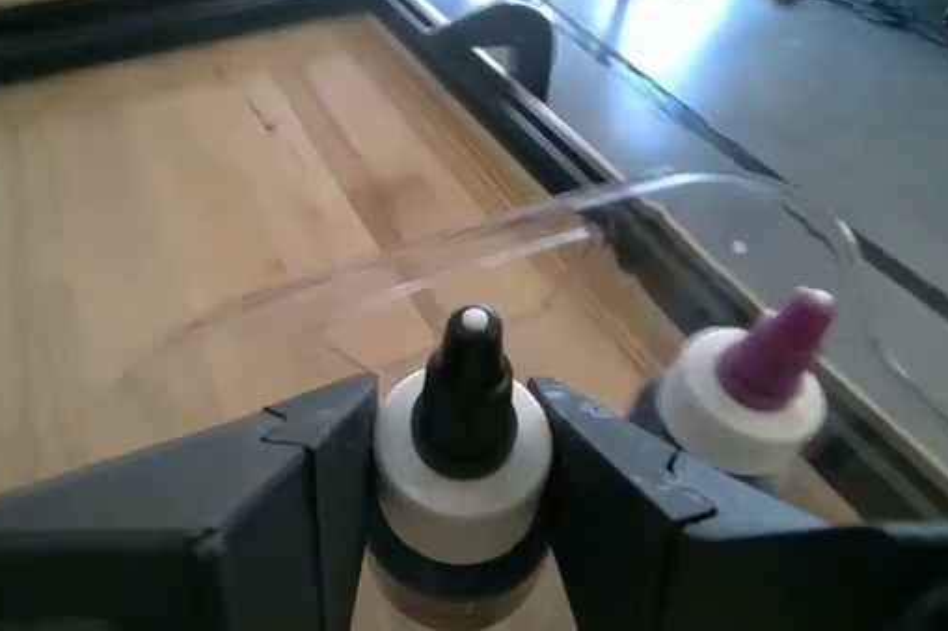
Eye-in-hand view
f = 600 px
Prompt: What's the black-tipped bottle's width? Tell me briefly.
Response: I'd estimate 1.3 cm.

